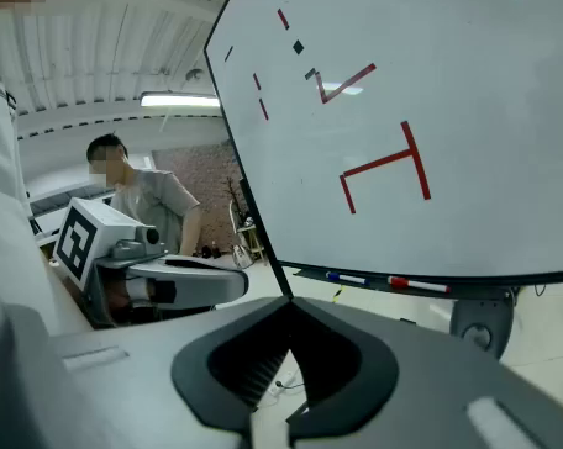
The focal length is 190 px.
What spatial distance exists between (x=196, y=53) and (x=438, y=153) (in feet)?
8.718

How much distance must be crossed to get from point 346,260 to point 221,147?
3701mm

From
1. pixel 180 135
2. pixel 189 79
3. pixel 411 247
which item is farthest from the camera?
pixel 180 135

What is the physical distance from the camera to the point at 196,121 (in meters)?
2.958

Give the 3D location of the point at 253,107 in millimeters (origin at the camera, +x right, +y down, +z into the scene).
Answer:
(-81, -321, 455)

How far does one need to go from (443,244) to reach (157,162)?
20.266 ft

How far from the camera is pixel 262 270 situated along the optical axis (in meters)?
2.937

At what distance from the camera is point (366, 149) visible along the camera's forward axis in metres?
0.278

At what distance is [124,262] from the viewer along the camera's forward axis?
0.446 feet

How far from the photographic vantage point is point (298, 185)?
0.443 metres

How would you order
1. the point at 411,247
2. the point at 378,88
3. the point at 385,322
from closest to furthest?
the point at 385,322
the point at 378,88
the point at 411,247

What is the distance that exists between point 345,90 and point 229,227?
412.5 centimetres

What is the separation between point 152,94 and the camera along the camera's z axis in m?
1.475

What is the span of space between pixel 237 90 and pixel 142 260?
0.545 m

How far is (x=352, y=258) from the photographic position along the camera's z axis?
398 mm

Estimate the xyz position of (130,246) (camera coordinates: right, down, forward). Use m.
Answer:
(-0.144, 0.024, 0.153)

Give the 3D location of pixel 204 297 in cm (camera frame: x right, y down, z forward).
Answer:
(-6.4, 6.2, 14.8)

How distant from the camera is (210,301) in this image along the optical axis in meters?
0.150

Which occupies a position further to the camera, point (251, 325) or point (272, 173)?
point (272, 173)

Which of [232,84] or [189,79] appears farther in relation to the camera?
[189,79]

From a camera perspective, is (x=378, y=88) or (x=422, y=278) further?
(x=422, y=278)

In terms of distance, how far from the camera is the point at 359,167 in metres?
0.301

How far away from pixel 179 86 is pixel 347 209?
2.830 meters
